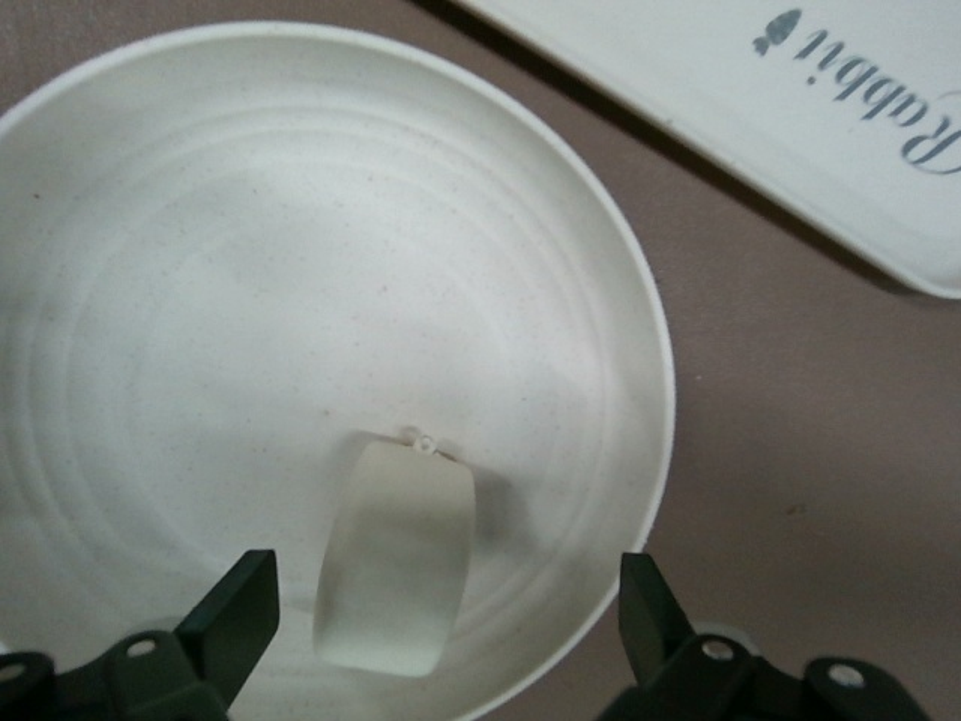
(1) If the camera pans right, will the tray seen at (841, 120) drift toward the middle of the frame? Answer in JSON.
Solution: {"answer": "yes"}
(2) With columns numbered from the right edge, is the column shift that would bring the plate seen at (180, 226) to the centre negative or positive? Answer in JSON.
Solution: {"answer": "negative"}
